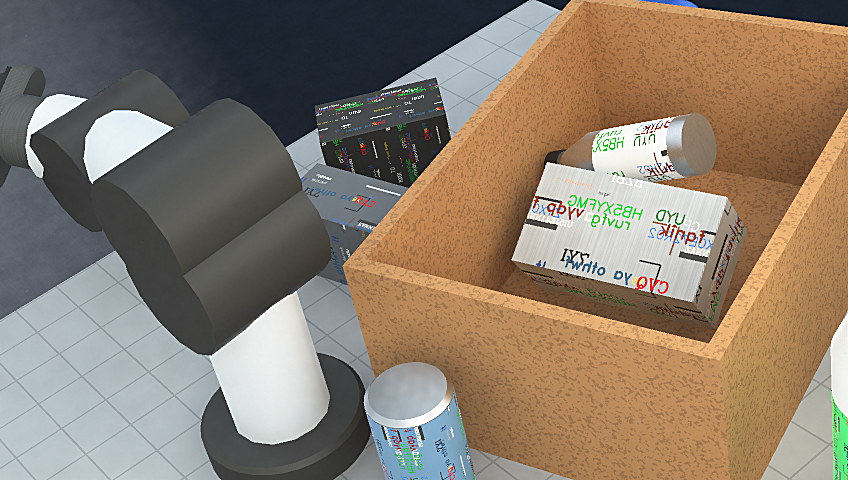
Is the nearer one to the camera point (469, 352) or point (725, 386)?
point (725, 386)

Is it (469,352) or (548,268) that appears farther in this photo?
(548,268)

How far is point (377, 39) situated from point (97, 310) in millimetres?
1953

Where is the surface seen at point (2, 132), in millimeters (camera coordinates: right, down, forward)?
(-384, -98, 1360)

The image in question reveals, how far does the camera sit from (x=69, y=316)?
1413mm

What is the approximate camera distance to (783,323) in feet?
3.531

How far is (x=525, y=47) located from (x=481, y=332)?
2.020 feet

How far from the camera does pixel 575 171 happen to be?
126.1 cm

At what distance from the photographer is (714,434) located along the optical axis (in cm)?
102.0

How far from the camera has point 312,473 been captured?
1.167 metres

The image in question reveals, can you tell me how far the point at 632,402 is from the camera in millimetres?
1044

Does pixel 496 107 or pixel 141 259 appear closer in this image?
pixel 141 259

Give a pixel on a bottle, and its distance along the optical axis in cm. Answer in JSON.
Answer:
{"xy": [645, 149], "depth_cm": 123.9}

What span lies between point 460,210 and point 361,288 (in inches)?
5.69

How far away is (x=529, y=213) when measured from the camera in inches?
49.76

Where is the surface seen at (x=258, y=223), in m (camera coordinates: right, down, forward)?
(-0.119, -0.012, 1.070)

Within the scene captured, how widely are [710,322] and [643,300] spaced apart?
2.24 inches

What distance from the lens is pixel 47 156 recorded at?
1.323 meters
